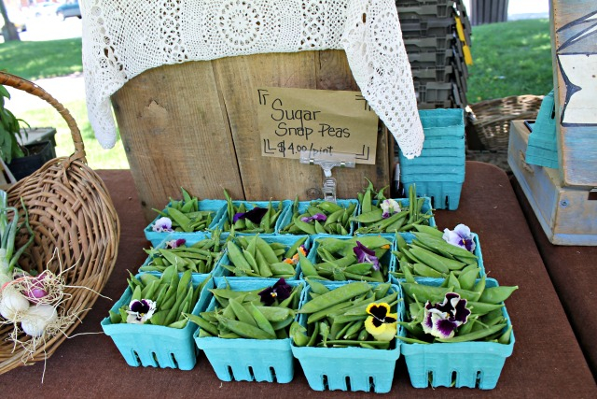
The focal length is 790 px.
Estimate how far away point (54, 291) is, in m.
0.885
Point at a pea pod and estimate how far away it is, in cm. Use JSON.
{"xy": [335, 296], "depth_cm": 84.0}
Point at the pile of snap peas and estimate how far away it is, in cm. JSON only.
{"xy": [477, 304], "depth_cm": 81.5}
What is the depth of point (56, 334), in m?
0.880
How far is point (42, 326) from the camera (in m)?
0.863
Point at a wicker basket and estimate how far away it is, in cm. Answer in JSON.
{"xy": [501, 118], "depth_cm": 163.1}
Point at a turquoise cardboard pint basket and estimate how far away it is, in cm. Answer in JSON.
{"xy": [457, 360], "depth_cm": 78.6}
